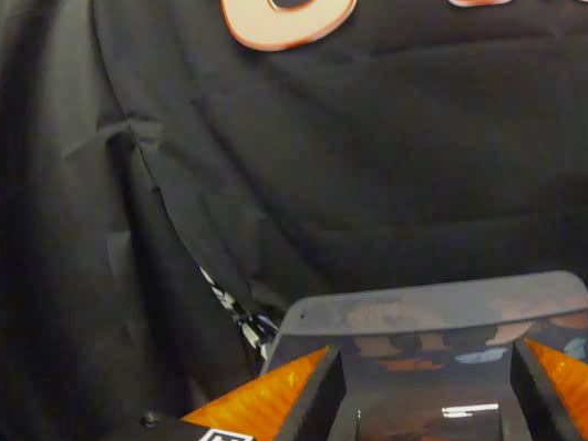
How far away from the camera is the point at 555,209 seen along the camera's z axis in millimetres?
574

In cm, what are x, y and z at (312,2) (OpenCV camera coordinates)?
(-0.6, -44.9, 54.1)

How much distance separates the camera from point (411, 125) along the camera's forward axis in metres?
0.605

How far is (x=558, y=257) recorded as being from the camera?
62.7 cm

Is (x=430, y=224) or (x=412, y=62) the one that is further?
(x=430, y=224)

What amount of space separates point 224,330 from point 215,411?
922mm

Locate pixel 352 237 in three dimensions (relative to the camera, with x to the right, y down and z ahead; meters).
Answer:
(0.132, 0.045, 0.803)

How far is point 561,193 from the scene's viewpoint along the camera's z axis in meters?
0.548

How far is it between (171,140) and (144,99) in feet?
0.436

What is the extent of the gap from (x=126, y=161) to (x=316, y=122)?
1.498 ft

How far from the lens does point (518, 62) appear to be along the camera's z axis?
458 millimetres

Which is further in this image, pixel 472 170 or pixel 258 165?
pixel 258 165

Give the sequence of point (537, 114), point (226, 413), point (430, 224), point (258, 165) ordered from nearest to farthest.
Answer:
point (226, 413), point (537, 114), point (430, 224), point (258, 165)

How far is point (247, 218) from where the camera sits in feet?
2.912

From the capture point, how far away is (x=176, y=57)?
71.0cm

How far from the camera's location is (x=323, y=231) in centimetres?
82.3

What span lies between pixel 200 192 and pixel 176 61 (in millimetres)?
359

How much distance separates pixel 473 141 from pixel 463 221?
19.9cm

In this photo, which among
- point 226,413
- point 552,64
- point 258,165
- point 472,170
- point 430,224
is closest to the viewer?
point 226,413

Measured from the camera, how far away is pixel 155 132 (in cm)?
76.6

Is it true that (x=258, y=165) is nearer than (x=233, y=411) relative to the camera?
No

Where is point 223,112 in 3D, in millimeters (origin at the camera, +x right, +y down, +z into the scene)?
(-172, -261, 748)

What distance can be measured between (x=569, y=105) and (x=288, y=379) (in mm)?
654
